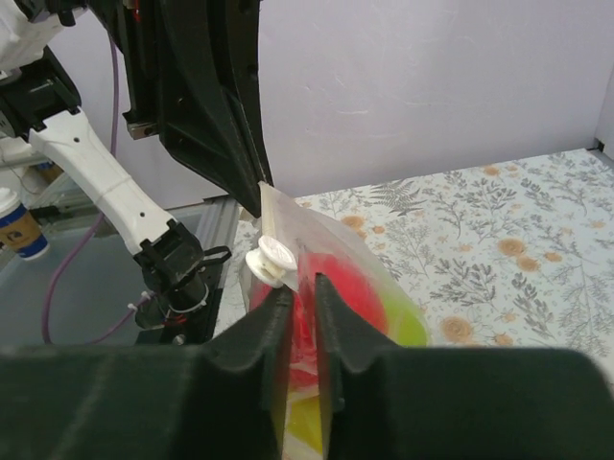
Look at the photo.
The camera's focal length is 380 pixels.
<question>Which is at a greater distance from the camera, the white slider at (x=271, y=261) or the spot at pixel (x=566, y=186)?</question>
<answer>spot at pixel (x=566, y=186)</answer>
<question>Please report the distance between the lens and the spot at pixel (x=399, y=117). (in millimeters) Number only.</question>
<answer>736</answer>
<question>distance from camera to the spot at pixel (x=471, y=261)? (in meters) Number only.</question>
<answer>0.566</answer>
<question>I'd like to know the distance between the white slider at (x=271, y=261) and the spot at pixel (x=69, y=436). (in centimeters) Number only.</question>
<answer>11.2</answer>
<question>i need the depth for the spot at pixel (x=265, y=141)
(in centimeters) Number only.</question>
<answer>76.5</answer>
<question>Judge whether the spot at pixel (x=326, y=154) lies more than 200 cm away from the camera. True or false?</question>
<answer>false</answer>
